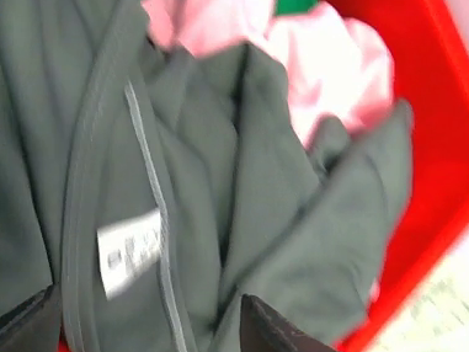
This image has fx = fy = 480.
Which vertical line of a 3x3 composition grid lies farther from the red bin at (447, 95): left or right?
A. left
B. right
A.
Which half of a non-mirrored copy of this photo contains the part of the red bin at (447, 95), right or left?
A. right
B. left
A.
